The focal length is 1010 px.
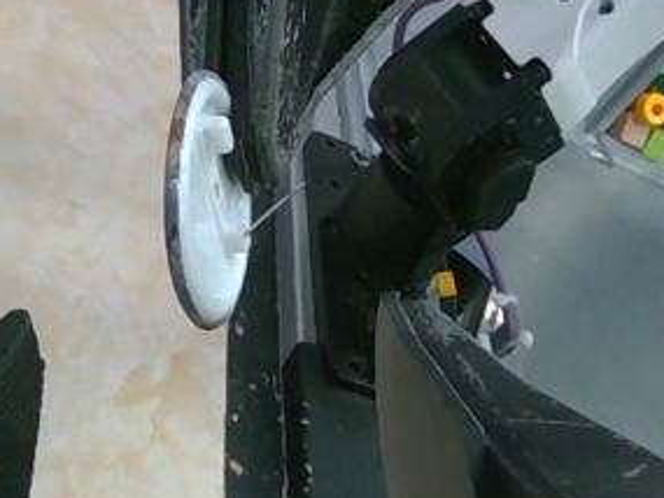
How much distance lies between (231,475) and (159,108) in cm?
23.4

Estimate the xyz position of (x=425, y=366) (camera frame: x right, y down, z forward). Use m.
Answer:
(0.011, 0.014, 0.122)

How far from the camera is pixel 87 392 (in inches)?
16.39

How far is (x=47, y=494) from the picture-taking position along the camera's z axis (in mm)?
375

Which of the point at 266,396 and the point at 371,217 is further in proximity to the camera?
the point at 371,217

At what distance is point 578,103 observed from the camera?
0.48m

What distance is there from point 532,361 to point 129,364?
0.867ft

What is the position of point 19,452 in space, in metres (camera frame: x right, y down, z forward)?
(-0.040, 0.026, 0.126)

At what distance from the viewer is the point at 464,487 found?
0.343 ft

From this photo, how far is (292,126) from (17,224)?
0.30 metres

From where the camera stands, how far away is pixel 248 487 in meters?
0.45

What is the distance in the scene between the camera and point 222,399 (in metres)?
0.46

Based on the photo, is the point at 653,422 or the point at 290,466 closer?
the point at 290,466

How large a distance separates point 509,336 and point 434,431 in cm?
49.8

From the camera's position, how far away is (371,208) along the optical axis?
1.780 feet

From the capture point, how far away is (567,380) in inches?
24.15

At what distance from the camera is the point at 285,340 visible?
0.52 m

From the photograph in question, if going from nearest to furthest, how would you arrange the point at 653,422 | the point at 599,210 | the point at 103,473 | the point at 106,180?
the point at 103,473
the point at 106,180
the point at 653,422
the point at 599,210

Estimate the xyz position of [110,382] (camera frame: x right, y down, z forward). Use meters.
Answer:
(-0.096, 0.057, 0.427)

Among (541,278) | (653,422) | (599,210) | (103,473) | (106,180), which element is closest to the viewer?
(103,473)

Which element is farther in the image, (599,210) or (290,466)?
(599,210)

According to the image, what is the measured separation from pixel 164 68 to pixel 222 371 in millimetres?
228

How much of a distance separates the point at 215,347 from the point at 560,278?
30.2 centimetres
